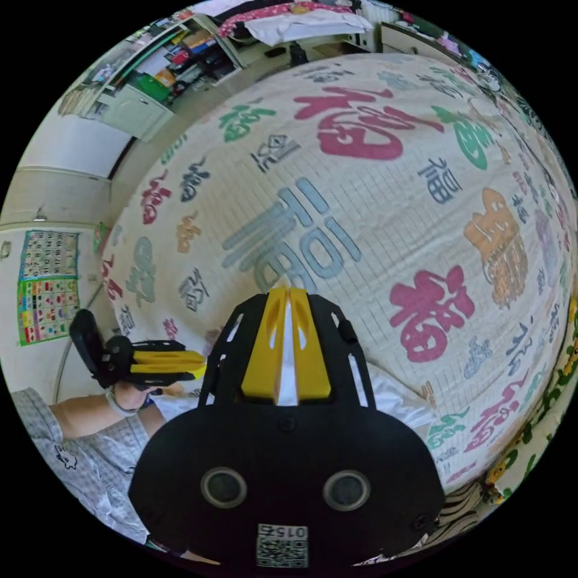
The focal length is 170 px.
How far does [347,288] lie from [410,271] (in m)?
0.070

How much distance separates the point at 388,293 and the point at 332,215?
10.0cm

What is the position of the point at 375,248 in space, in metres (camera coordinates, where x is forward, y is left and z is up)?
(0.157, -0.085, 0.047)

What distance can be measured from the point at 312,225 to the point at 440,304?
0.165m

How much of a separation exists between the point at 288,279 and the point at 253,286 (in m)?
0.043

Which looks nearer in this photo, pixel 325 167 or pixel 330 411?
pixel 330 411

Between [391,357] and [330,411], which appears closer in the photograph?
[330,411]

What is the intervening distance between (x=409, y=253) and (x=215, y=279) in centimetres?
23.1

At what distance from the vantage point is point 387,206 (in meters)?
0.147

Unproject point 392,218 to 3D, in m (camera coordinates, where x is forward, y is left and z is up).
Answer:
(0.147, -0.105, 0.078)

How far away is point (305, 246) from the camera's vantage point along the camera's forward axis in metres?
0.176

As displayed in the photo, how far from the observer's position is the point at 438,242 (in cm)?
13.6

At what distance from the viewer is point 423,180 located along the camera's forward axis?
129 millimetres

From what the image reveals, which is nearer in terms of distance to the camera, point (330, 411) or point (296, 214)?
point (330, 411)

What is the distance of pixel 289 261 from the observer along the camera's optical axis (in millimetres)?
183

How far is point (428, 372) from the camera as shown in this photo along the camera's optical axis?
0.503ft

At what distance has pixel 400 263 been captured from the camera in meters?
0.152

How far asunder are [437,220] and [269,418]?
22.2cm

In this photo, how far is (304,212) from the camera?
172mm

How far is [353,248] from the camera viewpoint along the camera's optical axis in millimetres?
163

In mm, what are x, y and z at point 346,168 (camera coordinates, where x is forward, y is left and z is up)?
(152, -61, 137)
